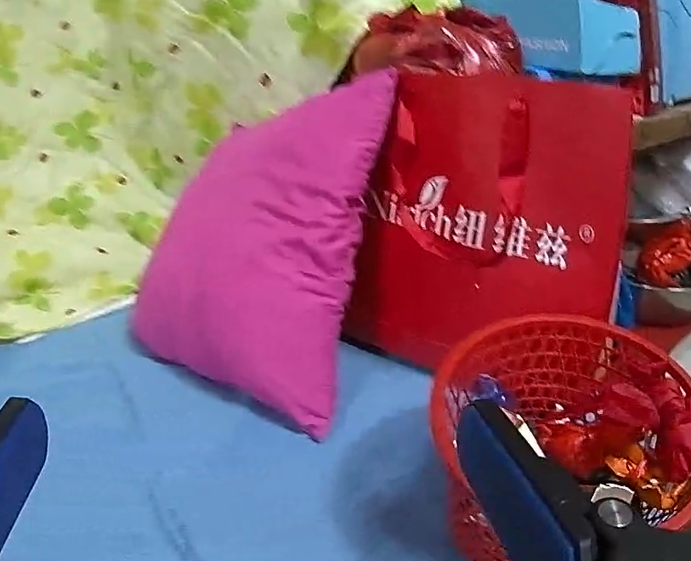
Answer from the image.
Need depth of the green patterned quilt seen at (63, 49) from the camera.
91.6 cm.
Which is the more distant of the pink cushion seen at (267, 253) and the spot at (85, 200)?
The spot at (85, 200).
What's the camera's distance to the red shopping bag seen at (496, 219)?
49.7 cm.
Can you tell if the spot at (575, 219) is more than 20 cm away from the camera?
Yes.
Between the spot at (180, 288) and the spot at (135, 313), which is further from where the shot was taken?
The spot at (135, 313).
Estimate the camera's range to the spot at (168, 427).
54.6 cm.
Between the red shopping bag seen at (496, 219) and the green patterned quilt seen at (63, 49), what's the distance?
95.4 cm.
